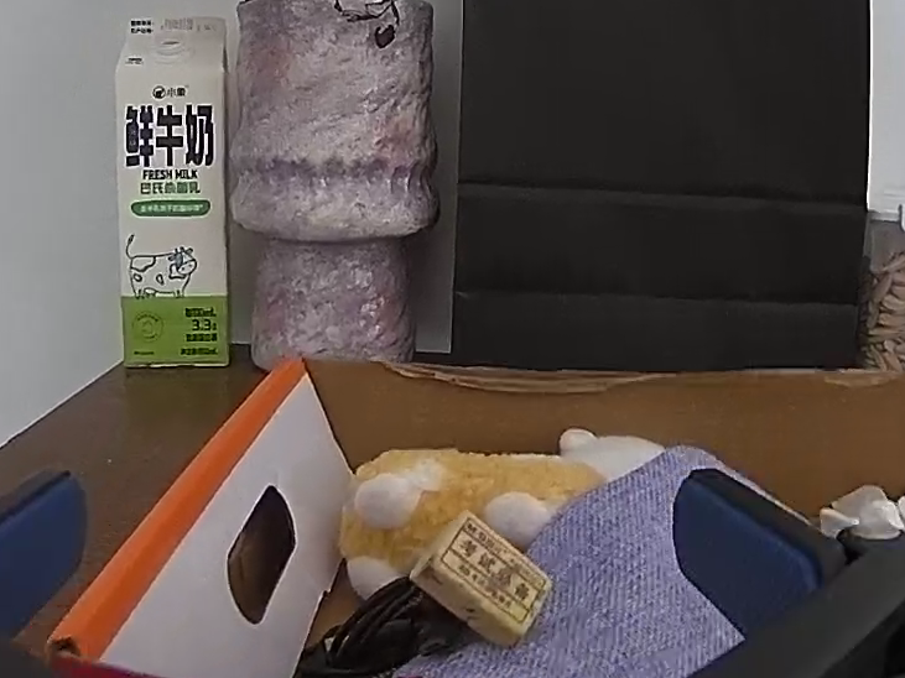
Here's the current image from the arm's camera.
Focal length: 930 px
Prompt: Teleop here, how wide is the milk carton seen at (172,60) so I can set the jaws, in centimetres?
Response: About 7.3 centimetres

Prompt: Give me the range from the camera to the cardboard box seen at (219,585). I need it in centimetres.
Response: About 23.8 centimetres

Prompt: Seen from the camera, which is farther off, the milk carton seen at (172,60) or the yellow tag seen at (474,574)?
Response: The milk carton

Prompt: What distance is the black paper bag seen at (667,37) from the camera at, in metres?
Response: About 0.524 metres

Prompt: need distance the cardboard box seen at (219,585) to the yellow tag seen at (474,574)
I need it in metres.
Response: About 0.071 metres

